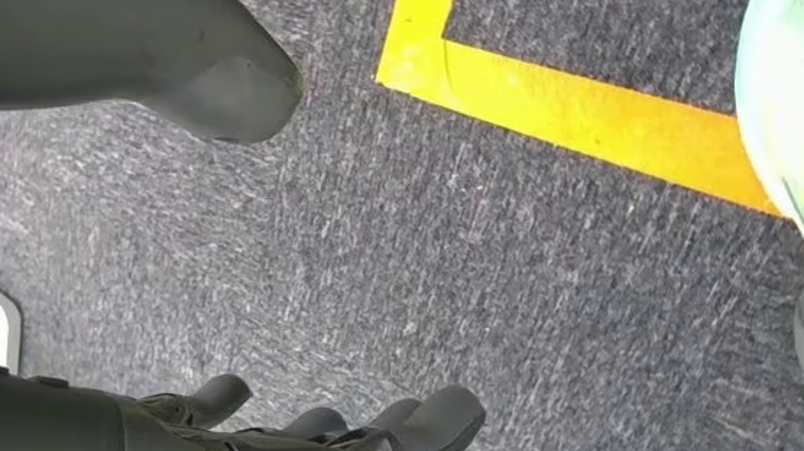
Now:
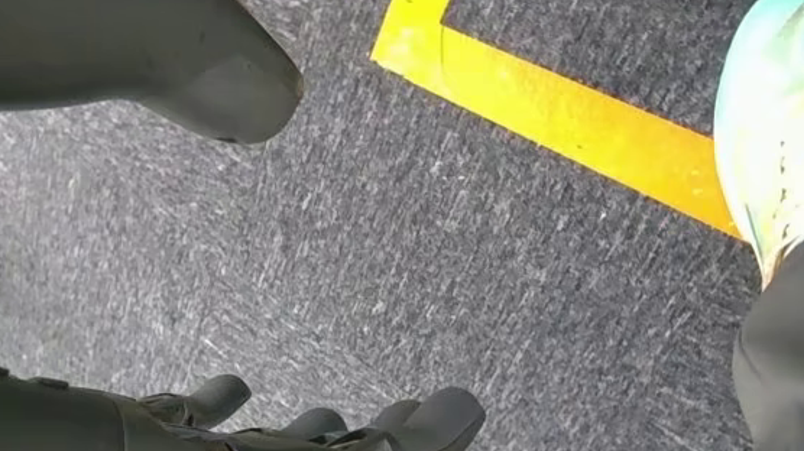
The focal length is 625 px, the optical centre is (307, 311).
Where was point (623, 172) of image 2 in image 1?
[647, 162]
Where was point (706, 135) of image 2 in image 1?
[728, 114]
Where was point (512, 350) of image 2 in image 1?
[552, 357]
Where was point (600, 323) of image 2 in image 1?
[642, 318]
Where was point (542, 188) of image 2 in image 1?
[565, 188]
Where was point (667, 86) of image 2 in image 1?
[681, 70]
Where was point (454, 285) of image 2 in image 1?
[485, 296]
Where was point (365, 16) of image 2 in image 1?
[366, 41]
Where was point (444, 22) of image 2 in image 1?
[446, 36]
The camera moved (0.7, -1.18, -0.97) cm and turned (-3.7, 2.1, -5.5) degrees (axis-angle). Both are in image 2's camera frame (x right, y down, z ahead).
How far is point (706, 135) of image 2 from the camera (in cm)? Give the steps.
Same point in image 1: (728, 114)
Lens distortion: small
With the camera's turn undone = (728, 114) rotated by (3.7, -2.1, 5.5) degrees = (722, 115)
Shift in y = 115 - 135 = -20 px
Pixels from centre = 115 - 311 = -196 px
Depth = (focal length * move down - pixels from centre * move ahead) / shift = (625 * (-1.18) - (-196) * (-0.97)) / (-20) = (-737.5 - 190.12) / (-20) = -927.62 / (-20) = 46.4 cm
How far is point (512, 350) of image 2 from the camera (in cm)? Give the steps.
Same point in image 1: (552, 357)
Lens distortion: small
With the camera's turn undone = (552, 357) rotated by (3.7, -2.1, 5.5) degrees = (522, 338)
Shift in y = 338 - 350 = -12 px
Pixels from centre = 338 - 311 = 27 px
Depth = (focal length * move down - pixels from centre * move ahead) / shift = (625 * (-1.18) - 27 * (-0.97)) / (-12) = (-737.5 - (-26.19)) / (-12) = -711.31 / (-12) = 59.3 cm
